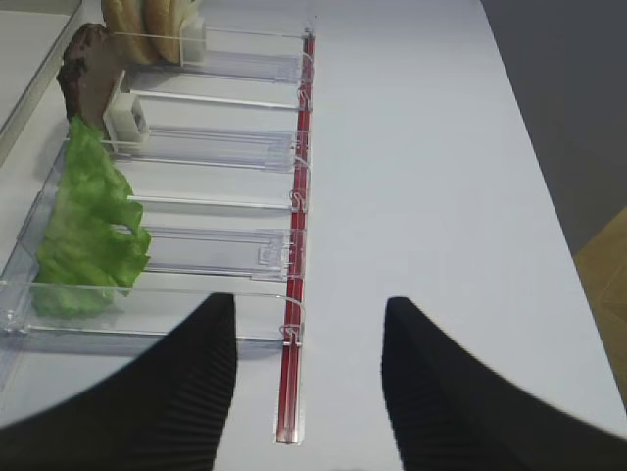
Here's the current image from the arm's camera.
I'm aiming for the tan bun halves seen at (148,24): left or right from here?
left
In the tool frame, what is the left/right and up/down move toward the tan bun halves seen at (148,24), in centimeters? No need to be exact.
left: 14 / up: 7
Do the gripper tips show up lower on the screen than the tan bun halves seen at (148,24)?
yes
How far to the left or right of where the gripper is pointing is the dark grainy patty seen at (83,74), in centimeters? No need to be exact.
left: 15
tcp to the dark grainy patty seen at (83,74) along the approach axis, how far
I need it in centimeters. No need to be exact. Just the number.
22
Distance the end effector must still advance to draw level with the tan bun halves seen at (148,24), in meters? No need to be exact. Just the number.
0.32
